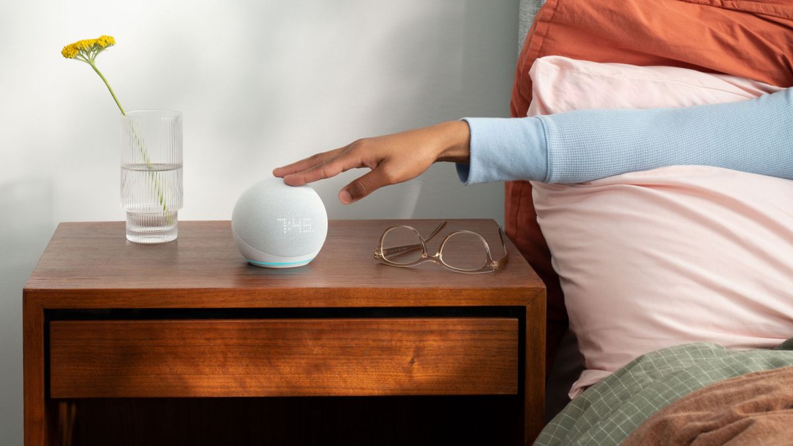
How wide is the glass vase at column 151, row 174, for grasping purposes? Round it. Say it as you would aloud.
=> Six centimetres
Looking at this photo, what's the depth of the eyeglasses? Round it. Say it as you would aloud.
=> One hundred twenty-eight centimetres
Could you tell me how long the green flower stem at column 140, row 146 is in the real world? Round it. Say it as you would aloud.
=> Twenty centimetres
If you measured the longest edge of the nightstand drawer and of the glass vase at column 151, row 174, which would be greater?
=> The nightstand drawer
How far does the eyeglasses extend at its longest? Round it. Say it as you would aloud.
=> Thirteen centimetres
